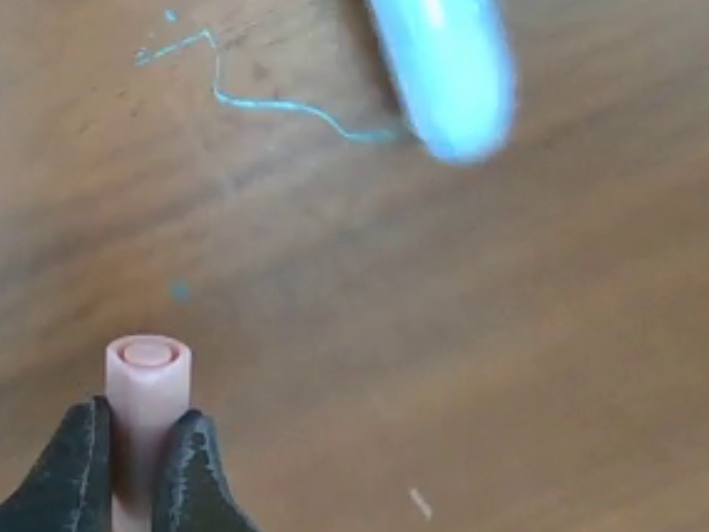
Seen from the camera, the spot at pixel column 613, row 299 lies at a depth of 19.3 cm.
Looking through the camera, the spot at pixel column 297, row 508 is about 19.5 cm away.
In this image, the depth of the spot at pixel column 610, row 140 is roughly 17.9 cm.
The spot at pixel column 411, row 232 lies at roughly 17.6 cm from the camera.
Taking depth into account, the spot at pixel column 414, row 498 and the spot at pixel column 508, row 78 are 8.6 cm apart.
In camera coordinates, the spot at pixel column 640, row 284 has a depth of 19.3 cm.
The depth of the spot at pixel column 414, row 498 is 20.1 cm.
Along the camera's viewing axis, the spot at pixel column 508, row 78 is 17.0 cm out.
